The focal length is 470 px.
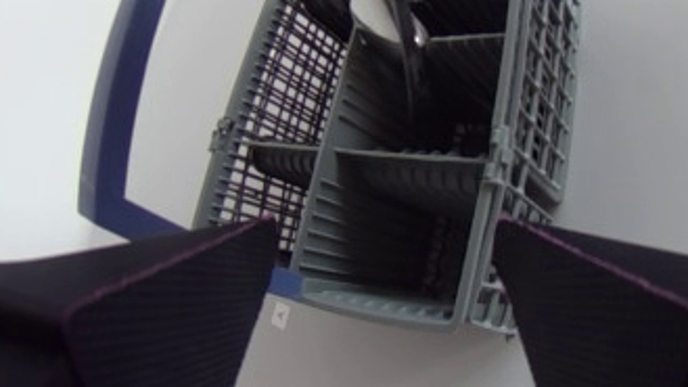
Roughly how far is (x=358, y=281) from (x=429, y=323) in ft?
0.24

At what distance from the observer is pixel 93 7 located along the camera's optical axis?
535mm

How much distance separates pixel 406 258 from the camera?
0.822 feet

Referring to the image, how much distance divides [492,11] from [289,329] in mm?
251

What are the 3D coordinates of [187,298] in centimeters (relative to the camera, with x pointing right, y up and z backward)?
(-2.3, -1.6, -6.7)

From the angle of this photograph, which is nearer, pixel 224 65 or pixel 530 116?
pixel 530 116

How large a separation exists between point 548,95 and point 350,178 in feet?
0.32

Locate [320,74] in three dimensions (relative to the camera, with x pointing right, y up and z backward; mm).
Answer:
(-15, 72, -282)

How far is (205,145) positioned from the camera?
0.45m

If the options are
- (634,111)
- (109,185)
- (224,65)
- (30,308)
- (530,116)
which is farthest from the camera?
(224,65)

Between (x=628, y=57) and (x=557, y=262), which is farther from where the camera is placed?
(x=628, y=57)

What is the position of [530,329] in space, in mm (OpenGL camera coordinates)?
(37, -29, -89)

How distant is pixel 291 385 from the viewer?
320 mm

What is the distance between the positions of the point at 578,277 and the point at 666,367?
2.7 cm

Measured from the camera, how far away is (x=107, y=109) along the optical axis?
0.396 feet

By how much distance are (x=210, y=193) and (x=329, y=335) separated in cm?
13.2

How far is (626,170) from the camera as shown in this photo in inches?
8.69

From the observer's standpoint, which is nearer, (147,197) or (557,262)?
(557,262)

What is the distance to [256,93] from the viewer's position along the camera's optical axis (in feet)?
0.82

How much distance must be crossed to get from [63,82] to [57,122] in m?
0.05

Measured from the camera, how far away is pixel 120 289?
5.0 centimetres

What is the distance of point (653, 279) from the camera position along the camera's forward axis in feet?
0.17

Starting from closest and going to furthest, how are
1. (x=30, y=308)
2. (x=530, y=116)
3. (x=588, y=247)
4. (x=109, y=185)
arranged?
(x=30, y=308)
(x=588, y=247)
(x=109, y=185)
(x=530, y=116)
